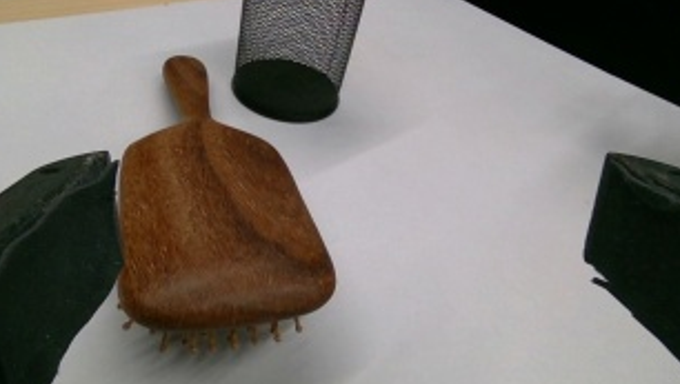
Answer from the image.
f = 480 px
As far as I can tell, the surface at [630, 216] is 8 centimeters from the camera.
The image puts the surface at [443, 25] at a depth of 56 centimeters.
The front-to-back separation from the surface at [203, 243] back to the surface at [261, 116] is 16 centimeters.
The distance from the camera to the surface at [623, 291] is 9 centimeters.
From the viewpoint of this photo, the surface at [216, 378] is 20 centimeters away.
